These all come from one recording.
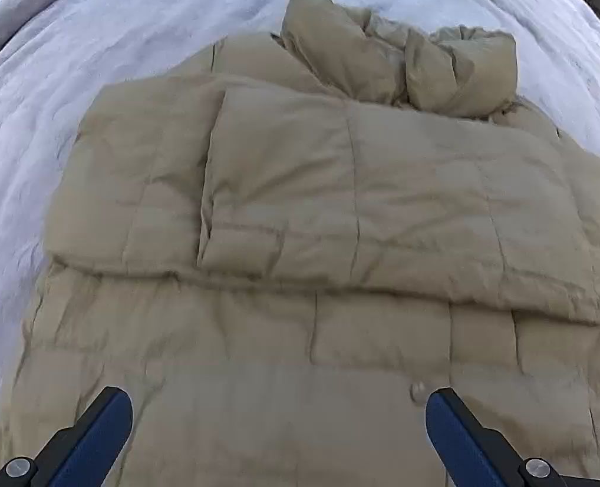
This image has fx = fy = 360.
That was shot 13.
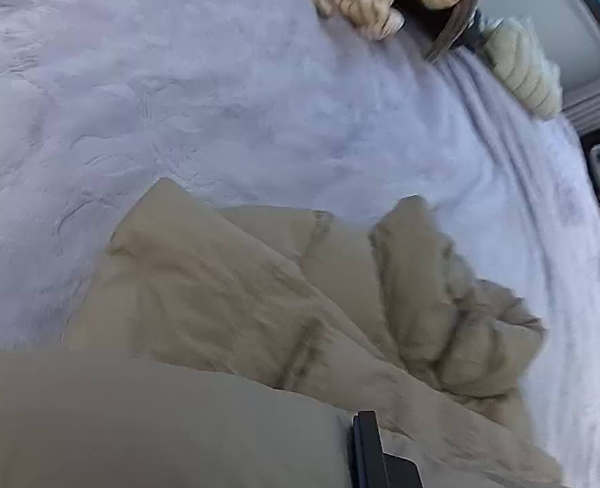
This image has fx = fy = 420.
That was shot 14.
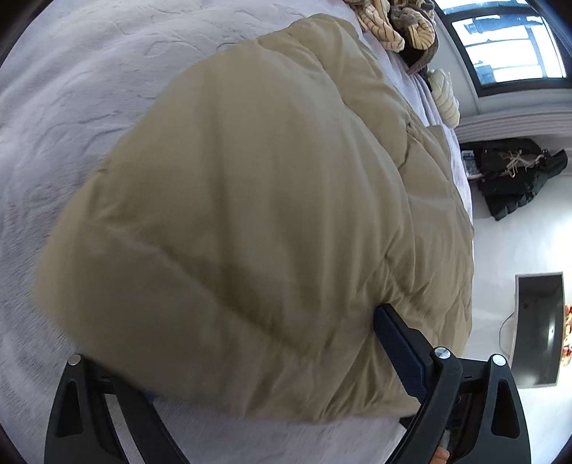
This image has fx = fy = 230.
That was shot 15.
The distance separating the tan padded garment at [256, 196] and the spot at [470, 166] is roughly 75 inches.
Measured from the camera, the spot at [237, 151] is 3 inches away.
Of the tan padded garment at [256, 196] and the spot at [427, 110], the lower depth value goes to the tan padded garment at [256, 196].
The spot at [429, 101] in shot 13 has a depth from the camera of 11 inches.
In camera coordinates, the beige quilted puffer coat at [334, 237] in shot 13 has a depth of 9 inches.
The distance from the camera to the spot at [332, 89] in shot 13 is 11 inches.
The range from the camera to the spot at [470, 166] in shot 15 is 50 inches.
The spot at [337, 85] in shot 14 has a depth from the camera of 19 inches.
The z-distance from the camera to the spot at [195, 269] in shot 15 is 3 inches.
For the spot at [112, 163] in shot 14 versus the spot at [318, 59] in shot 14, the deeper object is the spot at [318, 59] in shot 14.
